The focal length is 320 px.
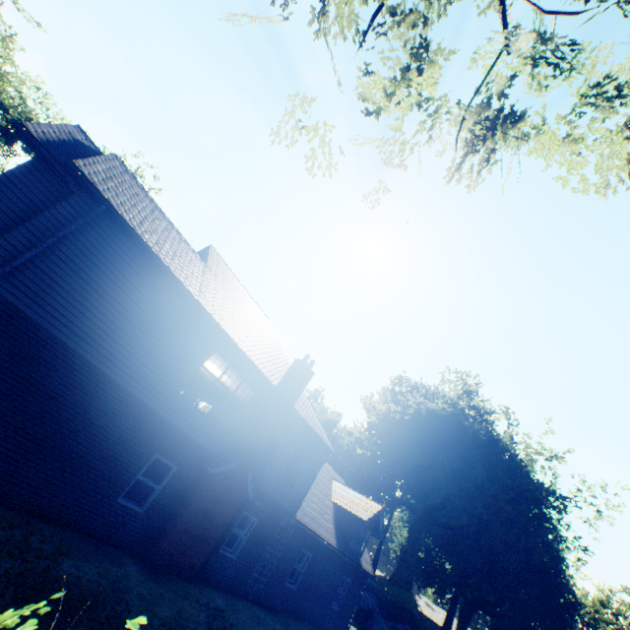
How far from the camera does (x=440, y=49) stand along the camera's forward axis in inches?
147

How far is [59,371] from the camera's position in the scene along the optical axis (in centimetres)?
844

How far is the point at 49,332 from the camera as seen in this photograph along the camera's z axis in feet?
27.0

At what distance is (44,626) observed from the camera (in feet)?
17.6

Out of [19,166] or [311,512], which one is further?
[311,512]

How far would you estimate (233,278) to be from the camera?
1734 cm

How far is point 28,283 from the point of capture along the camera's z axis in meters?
7.89

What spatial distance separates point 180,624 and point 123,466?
4416 mm

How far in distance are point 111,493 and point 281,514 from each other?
7.81 metres

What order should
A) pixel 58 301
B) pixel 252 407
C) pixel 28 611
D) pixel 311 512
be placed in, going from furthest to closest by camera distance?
1. pixel 311 512
2. pixel 252 407
3. pixel 58 301
4. pixel 28 611

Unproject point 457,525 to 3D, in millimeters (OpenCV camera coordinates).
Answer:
(19431, 28710, 43031)

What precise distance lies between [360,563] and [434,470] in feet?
91.7

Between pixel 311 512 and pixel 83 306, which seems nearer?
pixel 83 306

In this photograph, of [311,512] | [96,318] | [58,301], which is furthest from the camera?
[311,512]

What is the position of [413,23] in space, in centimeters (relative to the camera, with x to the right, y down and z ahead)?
(108, -320, 345)

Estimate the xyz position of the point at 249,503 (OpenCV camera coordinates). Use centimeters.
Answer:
(-275, 791, 1321)

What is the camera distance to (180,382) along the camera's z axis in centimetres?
1082

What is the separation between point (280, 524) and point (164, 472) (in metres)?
6.61

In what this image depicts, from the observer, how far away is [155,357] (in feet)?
33.4

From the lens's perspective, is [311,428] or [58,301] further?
[311,428]

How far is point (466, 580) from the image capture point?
50.6 metres

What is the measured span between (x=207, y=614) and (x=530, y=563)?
52.3 metres

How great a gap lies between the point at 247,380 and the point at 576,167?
11.7 meters
